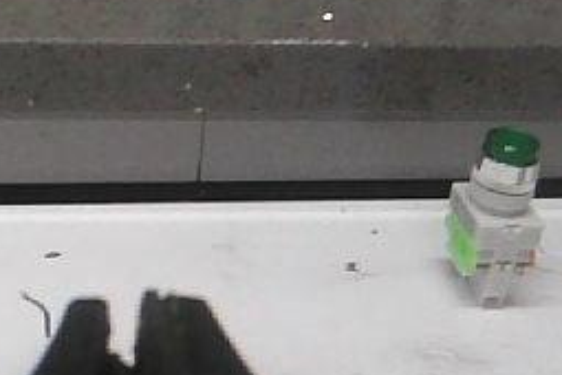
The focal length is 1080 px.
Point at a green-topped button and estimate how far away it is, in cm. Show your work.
Pixel: (505, 144)
Endpoints: (486, 140), (537, 153)
Size in pixels = √((537 - 486)² + (153 - 140)²) = 53 px
Real size ≈ 2.2 cm
Depth = focal length · real size / size in pixels = 1080 · 2.2 / 53 = 44.8 cm
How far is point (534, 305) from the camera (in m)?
0.508
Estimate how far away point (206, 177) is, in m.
0.573
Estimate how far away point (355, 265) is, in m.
0.528
